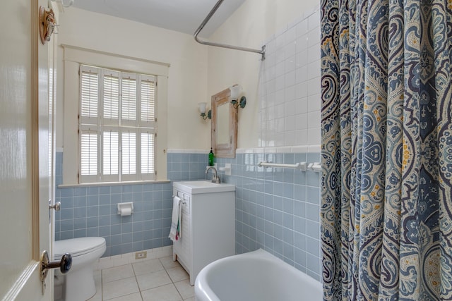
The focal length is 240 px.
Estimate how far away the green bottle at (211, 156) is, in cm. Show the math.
Edge pixels: (211, 147), (211, 166)
Physical size: about 24.1 cm
Size in the image = 166 - 147 = 19 px
Distance from the camera = focal length * physical size / size in the image = 240 * 24.1 / 19 = 304.4 cm
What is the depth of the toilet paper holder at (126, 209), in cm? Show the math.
Edge pixels: (117, 209), (133, 209)
Physical size: about 18.7 cm
Size in the image = 133 - 117 = 16 px
Distance from the camera = focal length * physical size / size in the image = 240 * 18.7 / 16 = 280.5 cm
